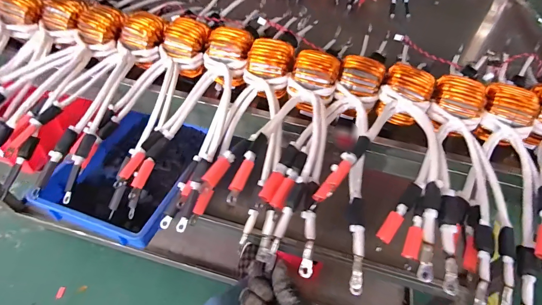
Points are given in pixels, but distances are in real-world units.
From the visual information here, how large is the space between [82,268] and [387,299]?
1112mm

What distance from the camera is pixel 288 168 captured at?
1.190 feet

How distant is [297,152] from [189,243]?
0.981m

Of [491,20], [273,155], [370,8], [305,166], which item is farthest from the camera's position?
[491,20]

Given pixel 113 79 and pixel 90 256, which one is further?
pixel 90 256

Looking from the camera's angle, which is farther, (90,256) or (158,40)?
(90,256)

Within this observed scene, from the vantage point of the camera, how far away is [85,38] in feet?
1.654

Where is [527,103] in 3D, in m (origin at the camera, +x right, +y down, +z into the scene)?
(0.353, -0.068, 0.426)

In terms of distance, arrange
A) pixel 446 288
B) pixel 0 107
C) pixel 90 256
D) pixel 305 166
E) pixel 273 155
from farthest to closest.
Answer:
pixel 90 256 → pixel 0 107 → pixel 273 155 → pixel 305 166 → pixel 446 288

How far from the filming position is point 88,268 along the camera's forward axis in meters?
1.189

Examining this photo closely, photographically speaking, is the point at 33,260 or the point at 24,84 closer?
the point at 24,84

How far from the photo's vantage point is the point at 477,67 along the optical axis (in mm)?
487

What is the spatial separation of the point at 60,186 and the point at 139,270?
0.589 m

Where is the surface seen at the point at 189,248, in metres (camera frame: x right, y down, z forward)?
(-0.315, 0.368, 1.226)

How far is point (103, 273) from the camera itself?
1.181 meters

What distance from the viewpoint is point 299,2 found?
0.762 metres

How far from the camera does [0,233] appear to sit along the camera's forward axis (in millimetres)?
1237

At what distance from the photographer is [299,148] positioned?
385 mm

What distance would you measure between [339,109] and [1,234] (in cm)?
142.0

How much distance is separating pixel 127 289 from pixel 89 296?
12.4 centimetres

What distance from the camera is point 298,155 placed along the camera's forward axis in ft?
1.243

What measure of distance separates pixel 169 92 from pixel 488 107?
0.440 m

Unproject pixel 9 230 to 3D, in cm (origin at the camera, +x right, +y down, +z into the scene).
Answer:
(-100.5, 29.8, 123.8)
